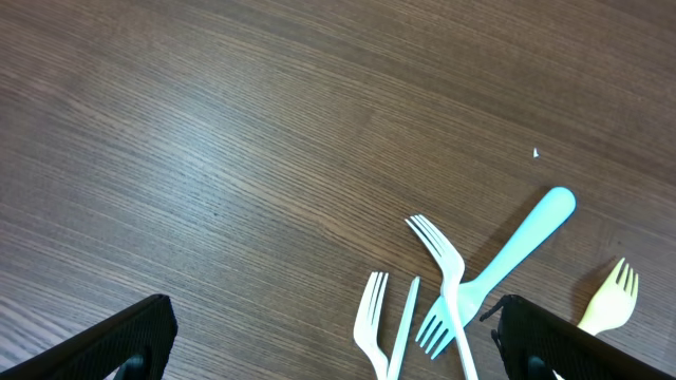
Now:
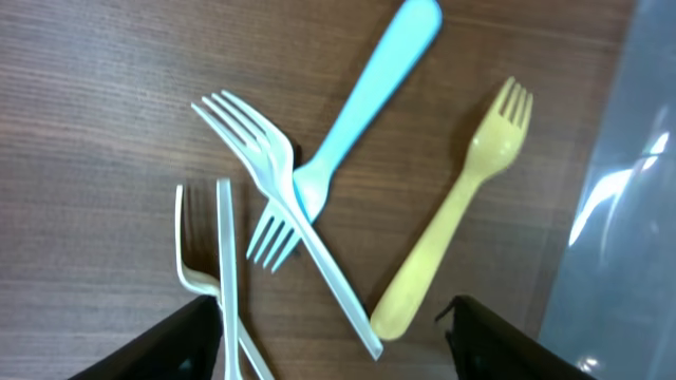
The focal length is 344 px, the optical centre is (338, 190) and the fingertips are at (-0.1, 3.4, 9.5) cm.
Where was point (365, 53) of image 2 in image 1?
[519, 215]
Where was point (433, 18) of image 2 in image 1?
[571, 204]
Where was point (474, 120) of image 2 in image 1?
[593, 282]
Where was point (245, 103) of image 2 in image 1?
[433, 227]
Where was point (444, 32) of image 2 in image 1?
[574, 214]
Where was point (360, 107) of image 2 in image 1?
[512, 252]
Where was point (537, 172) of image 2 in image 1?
[641, 337]
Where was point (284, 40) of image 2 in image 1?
[466, 192]
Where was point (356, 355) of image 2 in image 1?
out of view
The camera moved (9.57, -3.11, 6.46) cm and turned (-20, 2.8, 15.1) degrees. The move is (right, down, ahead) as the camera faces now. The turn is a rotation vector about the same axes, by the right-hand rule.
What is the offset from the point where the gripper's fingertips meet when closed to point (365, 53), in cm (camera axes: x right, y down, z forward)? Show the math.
Match in image 1: (519, 215)
Lens distortion: small
With the camera's turn undone = (519, 215) rotated by (20, -2.8, -15.1) degrees = (492, 46)
Disparity in x = 492 - 365 = 127 px
Pixels from centre = 492 - 338 = 154 px
Depth = (focal length * move right - pixels from centre * move ahead) / disparity = (344 * 9.57 - 154 * 6.46) / 127 = (3292.08 - 994.84) / 127 = 2297.24 / 127 = 18.1 cm
Right of the camera = (x - centre x) * depth / focal length = (365 - 338) * 18.1 / 344 = 1.4 cm
Down from the camera = (y - centre y) * depth / focal length = (53 - 190) * 18.1 / 344 = -7.2 cm
Offset = (right, down, depth) - fingertips = (1.4, -7.2, 18.1) - (-0.1, 3.4, 9.5) = (1.5, -10.6, 8.6) cm
Is that point where the fingertips would close? no
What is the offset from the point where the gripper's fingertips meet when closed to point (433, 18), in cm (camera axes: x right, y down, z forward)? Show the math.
Match in image 1: (571, 204)
Lens distortion: small
With the camera's turn undone = (571, 204) rotated by (20, -2.8, -15.1) degrees = (544, 19)
Disparity in x = 544 - 433 = 111 px
Pixels from centre = 544 - 338 = 206 px
Depth = (focal length * move right - pixels from centre * move ahead) / disparity = (344 * 9.57 - 206 * 6.46) / 111 = (3292.08 - 1330.76) / 111 = 1961.32 / 111 = 17.7 cm
Right of the camera: about 4.9 cm
Down from the camera: about -9.0 cm
Offset = (right, down, depth) - fingertips = (4.9, -9.0, 17.7) - (-0.1, 3.4, 9.5) = (5.0, -12.4, 8.2) cm
Is that point where the fingertips would close? no
